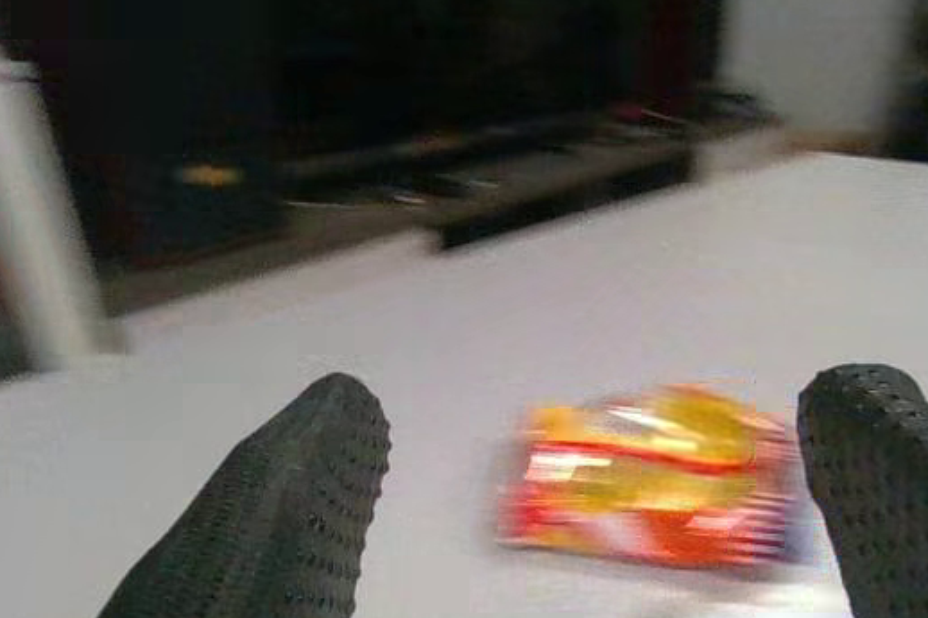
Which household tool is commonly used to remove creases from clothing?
An iron
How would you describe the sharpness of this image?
Noticeably affected by motion blur
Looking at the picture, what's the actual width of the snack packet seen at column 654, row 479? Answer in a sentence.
The width of the snack packet seen at column 654, row 479 is 9.8 centimeters.
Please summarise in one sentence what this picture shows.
Two dark, textured gripper fingers are positioned around a blurred, shiny red and yellow item on a white surface, with a dark background beyond it.
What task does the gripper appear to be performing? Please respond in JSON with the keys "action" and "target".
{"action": "approaching to grasp", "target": "red and yellow packet"}
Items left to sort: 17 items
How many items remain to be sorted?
17 items
